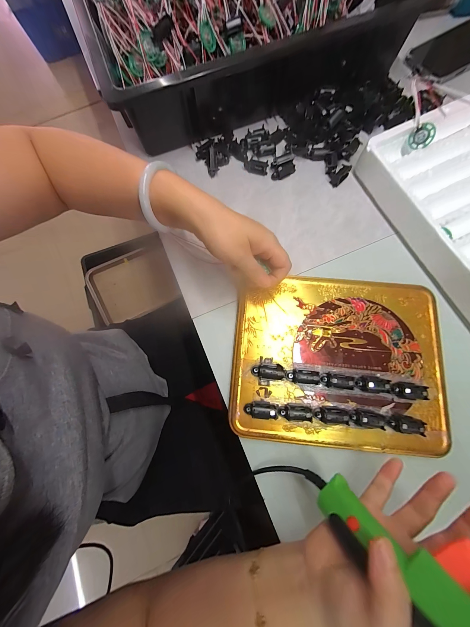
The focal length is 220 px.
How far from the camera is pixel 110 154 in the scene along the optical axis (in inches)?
9.05

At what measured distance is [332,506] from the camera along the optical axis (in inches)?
7.21

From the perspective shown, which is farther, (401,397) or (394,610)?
(401,397)

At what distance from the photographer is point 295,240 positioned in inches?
12.29

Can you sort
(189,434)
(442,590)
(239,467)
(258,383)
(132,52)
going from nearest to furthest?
(442,590) < (258,383) < (132,52) < (239,467) < (189,434)

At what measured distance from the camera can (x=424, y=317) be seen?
0.268 m

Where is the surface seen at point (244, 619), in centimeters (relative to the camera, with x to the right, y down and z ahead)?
(0.8, 25.3, 18.4)

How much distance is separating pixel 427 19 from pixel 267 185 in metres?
0.444

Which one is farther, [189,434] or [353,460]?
[189,434]

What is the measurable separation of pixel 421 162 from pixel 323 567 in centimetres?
45.4

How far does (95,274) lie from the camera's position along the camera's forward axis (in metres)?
0.854

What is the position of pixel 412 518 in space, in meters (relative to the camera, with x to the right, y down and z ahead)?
(0.146, 0.168, 0.183)

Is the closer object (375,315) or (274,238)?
(274,238)

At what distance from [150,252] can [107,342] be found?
0.587 metres

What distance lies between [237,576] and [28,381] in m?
0.261

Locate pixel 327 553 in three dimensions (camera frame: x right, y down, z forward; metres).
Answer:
(0.074, 0.191, 0.177)

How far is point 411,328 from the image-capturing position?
26.6cm

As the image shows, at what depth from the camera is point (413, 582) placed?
0.134 m

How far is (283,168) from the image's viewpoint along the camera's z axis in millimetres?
325

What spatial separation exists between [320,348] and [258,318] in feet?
0.263

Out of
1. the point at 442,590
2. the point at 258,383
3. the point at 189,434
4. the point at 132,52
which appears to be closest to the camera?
the point at 442,590

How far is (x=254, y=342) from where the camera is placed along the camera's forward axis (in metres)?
0.267

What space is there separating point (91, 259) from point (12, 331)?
79.1cm
